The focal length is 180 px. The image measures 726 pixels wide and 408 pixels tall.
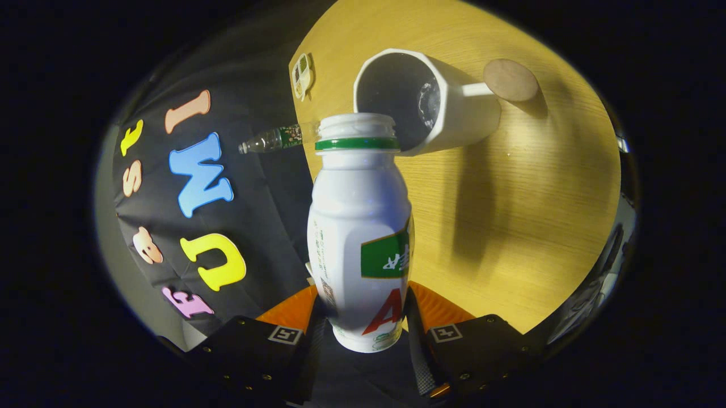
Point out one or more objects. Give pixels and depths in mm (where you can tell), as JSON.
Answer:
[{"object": "round brown coaster", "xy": [510, 79]}, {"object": "white faceted ceramic cup", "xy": [431, 107]}, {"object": "green neck ring", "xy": [357, 144]}, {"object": "pale wood-grain table", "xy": [510, 215], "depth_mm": 152}]

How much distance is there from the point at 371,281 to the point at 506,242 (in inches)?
7.02

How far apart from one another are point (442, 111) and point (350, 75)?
0.291 metres

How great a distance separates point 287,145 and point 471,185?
0.426m

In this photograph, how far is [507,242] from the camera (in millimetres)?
162

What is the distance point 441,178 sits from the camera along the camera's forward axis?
20.9cm

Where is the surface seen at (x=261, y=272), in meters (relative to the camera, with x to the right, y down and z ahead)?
(-0.499, 0.354, 0.698)

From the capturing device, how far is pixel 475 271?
0.209 m

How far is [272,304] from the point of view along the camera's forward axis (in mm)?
718

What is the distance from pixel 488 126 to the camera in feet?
0.380

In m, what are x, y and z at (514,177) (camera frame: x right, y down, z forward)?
(0.146, -0.034, 0.136)

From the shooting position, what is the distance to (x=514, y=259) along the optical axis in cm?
15.7

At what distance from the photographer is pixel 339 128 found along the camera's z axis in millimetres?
76

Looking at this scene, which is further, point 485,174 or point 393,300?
point 485,174

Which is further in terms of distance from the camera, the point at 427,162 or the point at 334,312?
the point at 427,162

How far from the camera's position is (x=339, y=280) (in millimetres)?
83

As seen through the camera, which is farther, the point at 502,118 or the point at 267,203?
the point at 267,203

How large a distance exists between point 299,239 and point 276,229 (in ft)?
0.398
